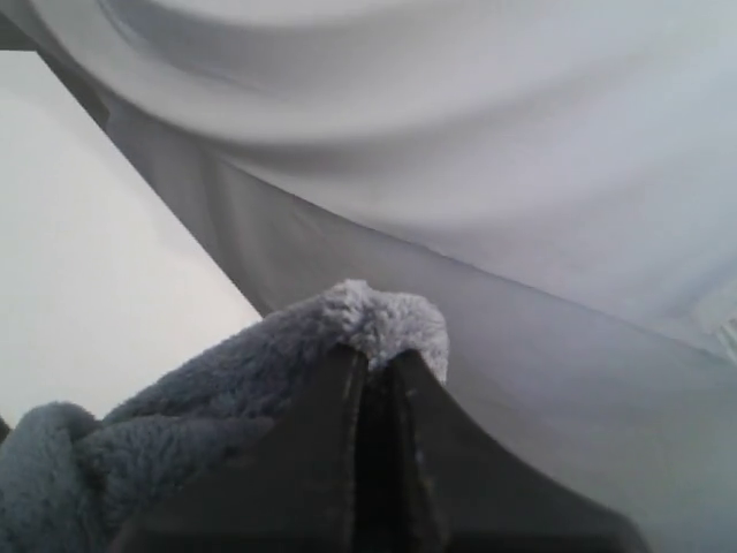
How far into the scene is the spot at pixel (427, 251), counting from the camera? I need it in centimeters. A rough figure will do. 107 cm.
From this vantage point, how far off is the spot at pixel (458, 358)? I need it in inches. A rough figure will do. 43 in.
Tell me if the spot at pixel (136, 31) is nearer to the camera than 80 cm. No.
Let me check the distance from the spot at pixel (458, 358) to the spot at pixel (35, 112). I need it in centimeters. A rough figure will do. 82 cm.
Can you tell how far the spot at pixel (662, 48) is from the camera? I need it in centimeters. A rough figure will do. 75 cm.
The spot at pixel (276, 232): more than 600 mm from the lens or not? Yes.
